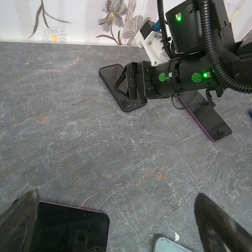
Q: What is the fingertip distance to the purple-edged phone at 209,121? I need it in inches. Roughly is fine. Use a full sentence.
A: The distance from the fingertips to the purple-edged phone at 209,121 is 15 inches.
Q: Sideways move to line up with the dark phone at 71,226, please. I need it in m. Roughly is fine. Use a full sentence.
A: The left/right gap between the gripper fingers and the dark phone at 71,226 measures 0.06 metres left.
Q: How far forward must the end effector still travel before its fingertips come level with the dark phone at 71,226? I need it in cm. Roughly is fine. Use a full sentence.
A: To be level with the dark phone at 71,226, the gripper must still advance 7 centimetres.
